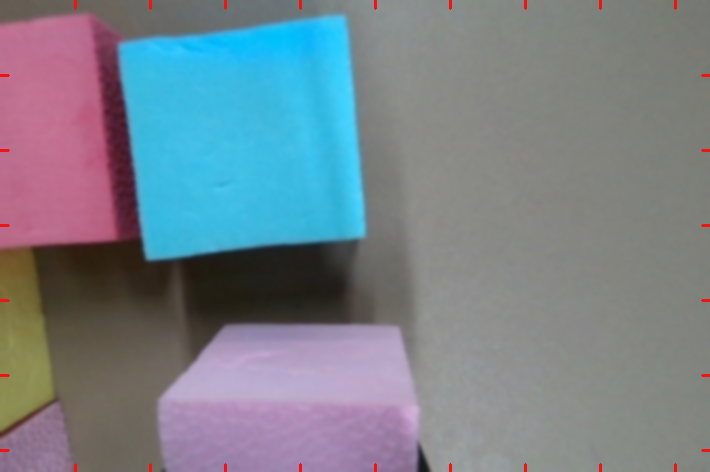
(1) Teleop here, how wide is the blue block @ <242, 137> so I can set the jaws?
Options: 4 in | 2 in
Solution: 2 in
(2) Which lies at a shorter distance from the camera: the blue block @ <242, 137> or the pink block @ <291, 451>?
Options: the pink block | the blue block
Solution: the pink block
